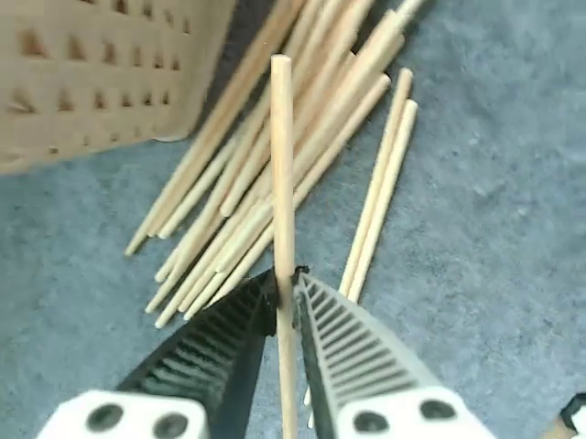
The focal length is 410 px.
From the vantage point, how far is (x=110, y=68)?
132 mm

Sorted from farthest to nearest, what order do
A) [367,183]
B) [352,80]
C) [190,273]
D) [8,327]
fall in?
[8,327], [190,273], [367,183], [352,80]

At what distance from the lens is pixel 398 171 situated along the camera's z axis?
20.1 cm

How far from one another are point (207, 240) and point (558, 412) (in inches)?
8.24

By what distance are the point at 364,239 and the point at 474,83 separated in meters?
0.09

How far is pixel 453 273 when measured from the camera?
0.21 m

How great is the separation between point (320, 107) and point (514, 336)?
153 millimetres

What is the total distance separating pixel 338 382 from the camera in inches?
3.39

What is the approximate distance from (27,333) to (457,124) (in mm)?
303

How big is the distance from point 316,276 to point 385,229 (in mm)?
47

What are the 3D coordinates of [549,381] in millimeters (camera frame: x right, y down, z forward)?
(134, 85, 215)

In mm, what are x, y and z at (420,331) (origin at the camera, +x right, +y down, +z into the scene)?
(69, 61, 224)

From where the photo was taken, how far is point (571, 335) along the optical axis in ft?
0.68

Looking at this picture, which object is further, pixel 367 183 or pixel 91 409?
pixel 367 183

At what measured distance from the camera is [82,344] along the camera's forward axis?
0.28m

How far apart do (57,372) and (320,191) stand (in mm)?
231

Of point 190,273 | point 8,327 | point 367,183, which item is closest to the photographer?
point 367,183

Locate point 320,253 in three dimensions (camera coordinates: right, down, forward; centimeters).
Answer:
(1.5, 1.9, 22.3)

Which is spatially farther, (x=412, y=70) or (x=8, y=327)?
(x=8, y=327)

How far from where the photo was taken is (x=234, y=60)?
0.20m

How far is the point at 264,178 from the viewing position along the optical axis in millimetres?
211

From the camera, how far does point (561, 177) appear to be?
0.19m
